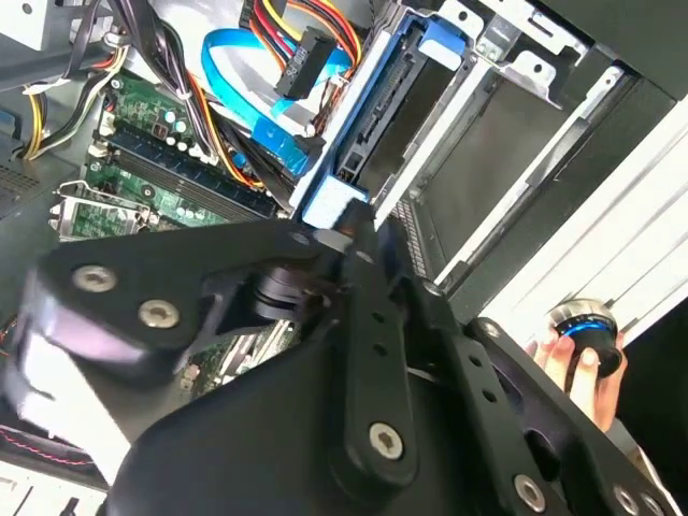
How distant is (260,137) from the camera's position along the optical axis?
0.500ft

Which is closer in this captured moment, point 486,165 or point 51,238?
point 486,165

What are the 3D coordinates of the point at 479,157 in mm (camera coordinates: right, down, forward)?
(91, -65, 279)

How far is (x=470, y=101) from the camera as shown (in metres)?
0.319

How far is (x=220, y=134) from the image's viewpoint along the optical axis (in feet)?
0.914

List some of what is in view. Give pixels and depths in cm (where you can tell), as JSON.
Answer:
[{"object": "loose blue flat wire", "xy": [282, 143]}, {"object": "disk", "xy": [335, 198], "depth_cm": 19.6}]

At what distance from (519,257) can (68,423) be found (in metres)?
0.176

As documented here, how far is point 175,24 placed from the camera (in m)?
0.302

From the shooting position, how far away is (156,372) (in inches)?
2.58

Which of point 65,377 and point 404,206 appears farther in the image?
point 404,206

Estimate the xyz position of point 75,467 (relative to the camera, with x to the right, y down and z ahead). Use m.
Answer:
(-0.192, 0.152, 0.304)

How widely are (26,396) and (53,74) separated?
0.230 metres

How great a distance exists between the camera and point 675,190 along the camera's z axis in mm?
357

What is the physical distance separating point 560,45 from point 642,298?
362 millimetres

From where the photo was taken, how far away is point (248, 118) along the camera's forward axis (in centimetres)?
15.3

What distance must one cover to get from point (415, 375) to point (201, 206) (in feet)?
0.974

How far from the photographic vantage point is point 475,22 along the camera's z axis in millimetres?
155

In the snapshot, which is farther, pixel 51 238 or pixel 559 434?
pixel 51 238
